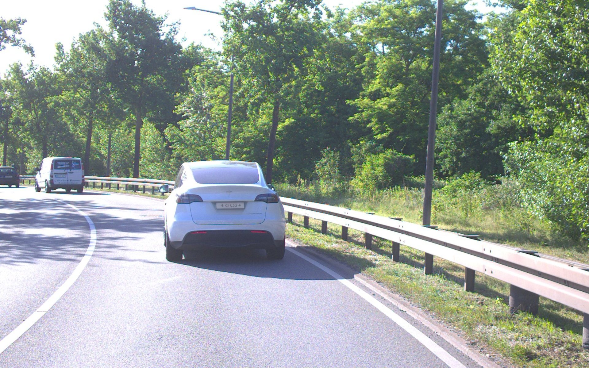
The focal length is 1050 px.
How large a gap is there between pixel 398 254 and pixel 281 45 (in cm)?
1567

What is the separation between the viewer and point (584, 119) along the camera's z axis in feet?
68.3

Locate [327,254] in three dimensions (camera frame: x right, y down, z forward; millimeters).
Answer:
(580, 1227, 17412)

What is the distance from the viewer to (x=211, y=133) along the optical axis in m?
68.2

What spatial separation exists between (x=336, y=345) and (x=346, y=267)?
6443 mm

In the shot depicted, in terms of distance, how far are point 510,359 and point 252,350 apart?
6.95ft

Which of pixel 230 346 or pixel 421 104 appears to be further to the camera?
pixel 421 104

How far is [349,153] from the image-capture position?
58.6 metres

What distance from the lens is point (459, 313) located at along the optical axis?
33.1 ft

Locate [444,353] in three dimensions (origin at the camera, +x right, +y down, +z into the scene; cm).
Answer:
(123, 139, 847)

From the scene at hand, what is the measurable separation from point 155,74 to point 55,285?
40403 millimetres

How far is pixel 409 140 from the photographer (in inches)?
2237

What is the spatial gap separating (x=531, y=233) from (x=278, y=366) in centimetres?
1680

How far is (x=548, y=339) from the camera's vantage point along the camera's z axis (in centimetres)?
847

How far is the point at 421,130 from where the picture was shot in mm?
55143

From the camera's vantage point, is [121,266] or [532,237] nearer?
[121,266]

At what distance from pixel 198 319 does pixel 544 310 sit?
332cm

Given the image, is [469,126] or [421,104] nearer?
[469,126]

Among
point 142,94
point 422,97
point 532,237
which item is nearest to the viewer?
point 532,237

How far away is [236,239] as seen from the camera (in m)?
15.8

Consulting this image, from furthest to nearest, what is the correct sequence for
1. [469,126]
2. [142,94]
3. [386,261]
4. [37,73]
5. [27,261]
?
[37,73]
[142,94]
[469,126]
[27,261]
[386,261]

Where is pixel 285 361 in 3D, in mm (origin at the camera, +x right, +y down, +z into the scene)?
(-55, 1385, 8096)

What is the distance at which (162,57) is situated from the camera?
174 feet
